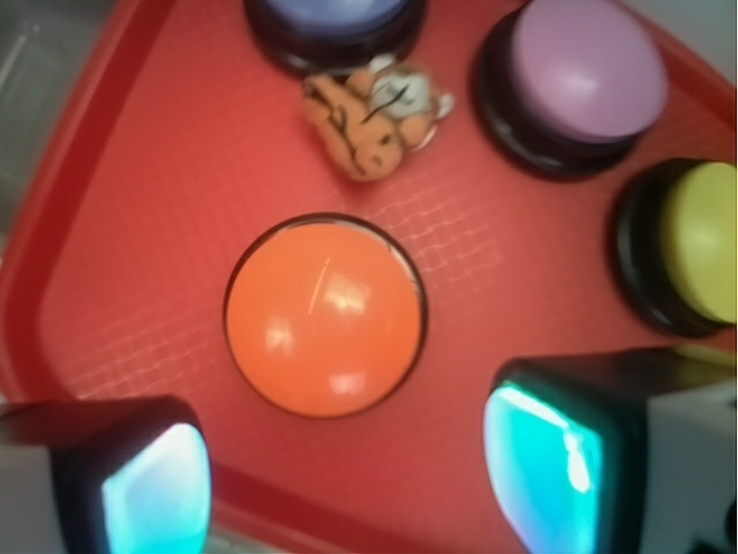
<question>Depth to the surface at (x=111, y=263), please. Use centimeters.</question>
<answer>17.6 cm</answer>
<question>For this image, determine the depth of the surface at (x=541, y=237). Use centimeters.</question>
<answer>18.2 cm</answer>
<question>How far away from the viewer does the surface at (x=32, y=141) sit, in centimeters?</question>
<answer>18.4 cm</answer>
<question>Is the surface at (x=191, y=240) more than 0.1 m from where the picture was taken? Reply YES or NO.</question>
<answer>YES</answer>
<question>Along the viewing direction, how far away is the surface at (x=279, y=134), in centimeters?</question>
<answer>18.1 cm</answer>
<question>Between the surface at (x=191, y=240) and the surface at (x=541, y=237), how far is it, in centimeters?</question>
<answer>16.7 cm</answer>
